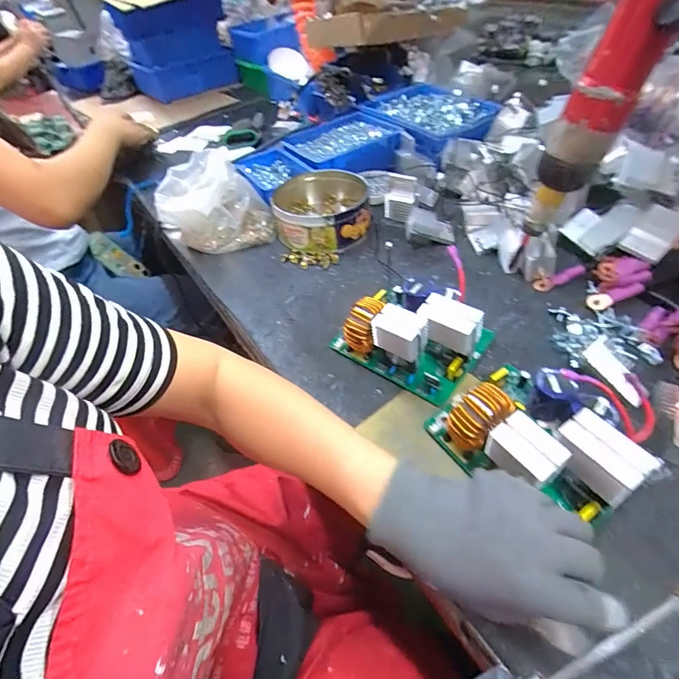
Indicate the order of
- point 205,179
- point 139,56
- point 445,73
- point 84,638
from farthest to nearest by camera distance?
1. point 139,56
2. point 445,73
3. point 205,179
4. point 84,638

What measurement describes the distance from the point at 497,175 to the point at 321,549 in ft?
1.885

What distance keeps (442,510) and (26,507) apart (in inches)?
8.78

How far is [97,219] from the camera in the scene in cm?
128.8

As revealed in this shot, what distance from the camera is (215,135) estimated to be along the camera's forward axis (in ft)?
3.143

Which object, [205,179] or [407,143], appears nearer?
[205,179]

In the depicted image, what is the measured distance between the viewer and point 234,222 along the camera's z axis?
62.3 centimetres

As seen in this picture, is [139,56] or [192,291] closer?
[192,291]

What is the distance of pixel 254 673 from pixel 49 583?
0.264m

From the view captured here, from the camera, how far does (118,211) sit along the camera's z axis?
47.96 inches

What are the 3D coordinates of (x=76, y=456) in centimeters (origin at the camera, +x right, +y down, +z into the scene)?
(-14.3, 6.4, 21.9)

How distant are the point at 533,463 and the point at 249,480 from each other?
1.266ft

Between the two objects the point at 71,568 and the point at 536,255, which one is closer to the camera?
the point at 71,568

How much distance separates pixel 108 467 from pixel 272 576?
0.271 metres

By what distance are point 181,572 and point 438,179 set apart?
62.9 centimetres

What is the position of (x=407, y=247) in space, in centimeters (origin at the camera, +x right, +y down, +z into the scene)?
(10.2, -13.6, 58.5)

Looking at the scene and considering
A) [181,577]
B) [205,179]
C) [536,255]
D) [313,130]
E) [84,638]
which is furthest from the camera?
[313,130]

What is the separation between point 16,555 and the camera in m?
0.182

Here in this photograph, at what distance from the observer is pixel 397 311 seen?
0.397 metres

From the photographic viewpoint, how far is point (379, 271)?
55.7cm

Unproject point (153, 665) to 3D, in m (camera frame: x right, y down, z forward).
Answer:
(-0.093, 0.164, 0.199)

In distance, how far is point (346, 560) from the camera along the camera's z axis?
544 mm

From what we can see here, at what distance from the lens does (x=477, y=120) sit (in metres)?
0.693
